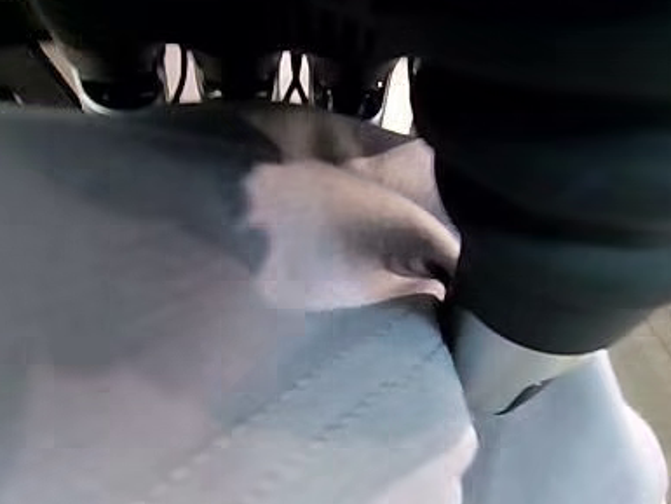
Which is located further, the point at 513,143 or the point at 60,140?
the point at 60,140

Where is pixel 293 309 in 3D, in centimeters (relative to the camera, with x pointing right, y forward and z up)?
(-0.8, 10.0, -1.1)

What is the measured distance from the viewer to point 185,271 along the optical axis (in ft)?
0.329

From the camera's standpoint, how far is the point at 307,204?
10.9cm

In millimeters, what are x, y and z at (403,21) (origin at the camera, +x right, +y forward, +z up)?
(8, 65, 25)

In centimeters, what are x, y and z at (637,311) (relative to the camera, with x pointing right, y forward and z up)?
(4.5, 8.0, -0.9)

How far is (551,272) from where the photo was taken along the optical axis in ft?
0.257

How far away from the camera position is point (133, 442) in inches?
3.27

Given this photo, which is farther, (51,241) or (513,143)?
(51,241)

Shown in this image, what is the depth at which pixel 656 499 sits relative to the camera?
0.367ft

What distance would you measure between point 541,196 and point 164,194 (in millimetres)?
70

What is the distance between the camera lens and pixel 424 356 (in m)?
0.101

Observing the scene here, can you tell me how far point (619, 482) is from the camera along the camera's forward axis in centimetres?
11.0

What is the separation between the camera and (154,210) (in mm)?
106

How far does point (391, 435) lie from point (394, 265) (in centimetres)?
3.6

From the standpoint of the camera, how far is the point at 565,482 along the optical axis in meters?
0.109

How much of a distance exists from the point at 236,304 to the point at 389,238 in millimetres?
34

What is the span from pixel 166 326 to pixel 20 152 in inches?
1.77

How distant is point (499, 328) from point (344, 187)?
4.3cm

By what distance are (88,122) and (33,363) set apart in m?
0.049
